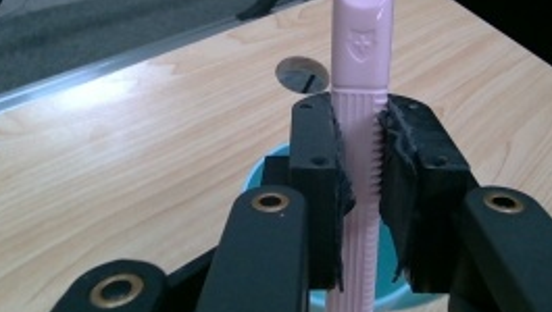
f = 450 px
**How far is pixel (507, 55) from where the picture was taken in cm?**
Approximately 49.4 cm

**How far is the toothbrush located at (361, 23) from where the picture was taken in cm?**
Approximately 9.1 cm

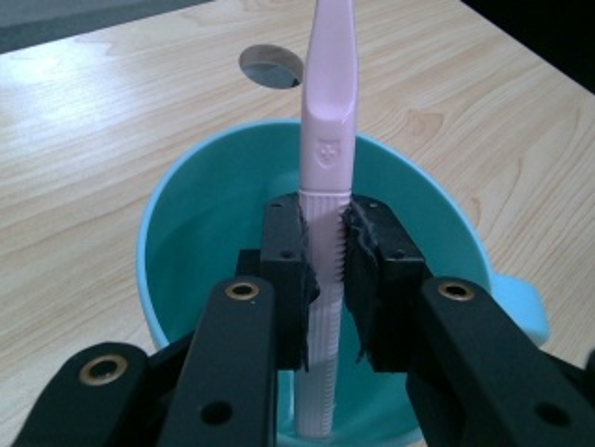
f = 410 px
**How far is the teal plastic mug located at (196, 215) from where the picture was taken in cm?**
Approximately 13.3 cm

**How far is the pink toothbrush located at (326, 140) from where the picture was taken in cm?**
Approximately 9.4 cm

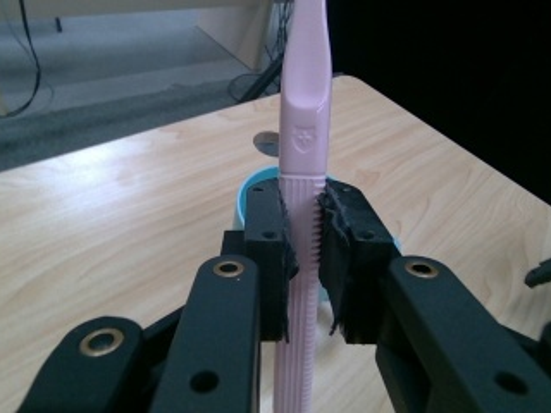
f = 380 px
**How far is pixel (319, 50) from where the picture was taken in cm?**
Approximately 9.1 cm

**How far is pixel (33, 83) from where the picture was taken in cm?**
Approximately 147.9 cm

